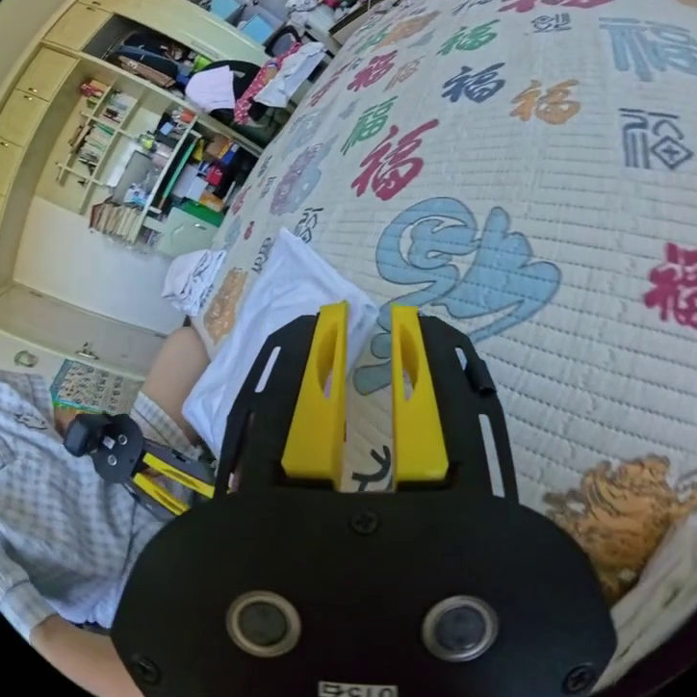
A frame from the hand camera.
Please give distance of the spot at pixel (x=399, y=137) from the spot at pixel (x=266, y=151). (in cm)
Approximately 61.0 centimeters.
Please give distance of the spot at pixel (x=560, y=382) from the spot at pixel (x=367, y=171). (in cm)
Approximately 25.8 centimeters.
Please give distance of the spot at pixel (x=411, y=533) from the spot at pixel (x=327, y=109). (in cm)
Approximately 60.9 centimeters.
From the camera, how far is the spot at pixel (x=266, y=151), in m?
0.624 meters from the camera.
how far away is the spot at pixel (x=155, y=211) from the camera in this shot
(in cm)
Its depth is about 149.4 centimeters.
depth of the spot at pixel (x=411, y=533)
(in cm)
Looks like 4.7 centimeters.
